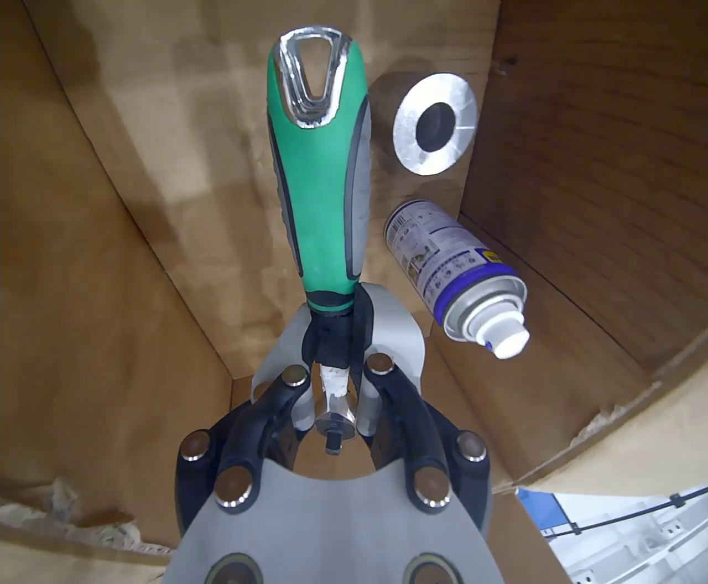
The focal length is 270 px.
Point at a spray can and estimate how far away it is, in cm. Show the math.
Position in the image: (459, 266)
Edge pixels: (431, 312), (487, 247)
Apparent size = √((487 − 431)² + (312 − 247)²) = 86 px
Actual size ≈ 4.5 cm
Depth = focal length × actual size / apparent size = 270 × 4.5 / 86 = 14.1 cm
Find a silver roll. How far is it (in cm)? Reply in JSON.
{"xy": [435, 126], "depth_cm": 11.8}
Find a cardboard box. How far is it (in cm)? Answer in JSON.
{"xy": [581, 138], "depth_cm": 10.1}
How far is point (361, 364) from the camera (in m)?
0.097
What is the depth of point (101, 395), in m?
0.115
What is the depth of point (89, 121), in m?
0.121
